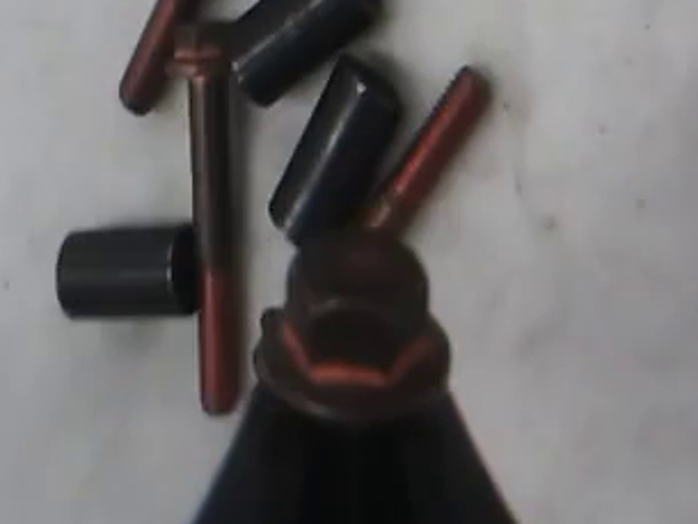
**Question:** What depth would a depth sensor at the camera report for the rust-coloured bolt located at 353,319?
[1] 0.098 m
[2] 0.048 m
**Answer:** [1] 0.098 m

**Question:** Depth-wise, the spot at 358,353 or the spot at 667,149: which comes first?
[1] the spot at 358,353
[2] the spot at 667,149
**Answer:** [1] the spot at 358,353

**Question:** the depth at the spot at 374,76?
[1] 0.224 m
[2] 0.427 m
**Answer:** [1] 0.224 m

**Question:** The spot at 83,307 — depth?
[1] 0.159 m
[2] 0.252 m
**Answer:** [2] 0.252 m

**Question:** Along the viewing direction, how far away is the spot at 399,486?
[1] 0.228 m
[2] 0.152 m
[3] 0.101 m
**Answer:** [3] 0.101 m

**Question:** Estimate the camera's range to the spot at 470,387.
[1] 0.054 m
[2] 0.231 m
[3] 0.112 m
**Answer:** [2] 0.231 m

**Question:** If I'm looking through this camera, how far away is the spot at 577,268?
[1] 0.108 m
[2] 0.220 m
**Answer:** [2] 0.220 m

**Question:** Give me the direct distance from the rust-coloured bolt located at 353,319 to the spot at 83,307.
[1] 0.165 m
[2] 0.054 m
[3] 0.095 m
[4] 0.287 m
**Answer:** [1] 0.165 m

